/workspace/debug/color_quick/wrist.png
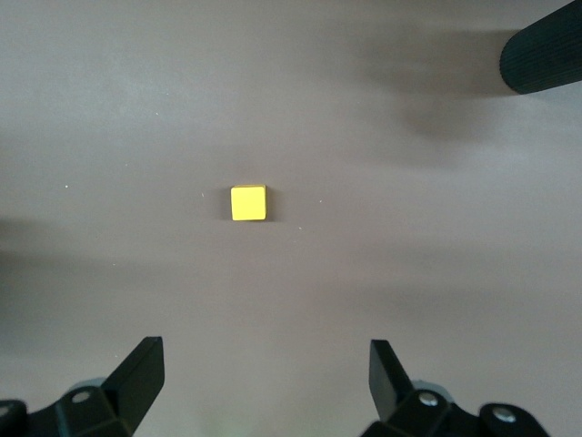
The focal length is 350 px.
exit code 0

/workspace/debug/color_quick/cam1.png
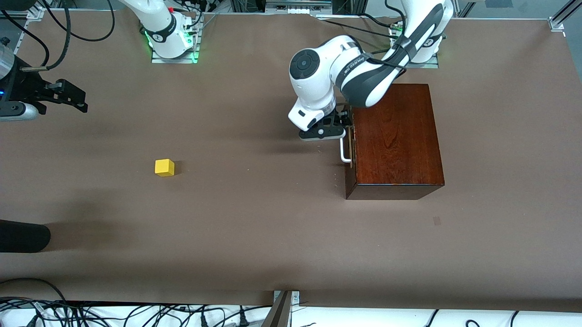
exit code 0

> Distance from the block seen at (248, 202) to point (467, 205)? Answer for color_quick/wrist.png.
36.1 centimetres
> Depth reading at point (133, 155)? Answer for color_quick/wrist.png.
56.1 centimetres
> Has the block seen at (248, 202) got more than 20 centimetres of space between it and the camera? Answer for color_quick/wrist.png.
Yes
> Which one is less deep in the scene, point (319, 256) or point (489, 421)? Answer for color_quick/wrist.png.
Point (489, 421)
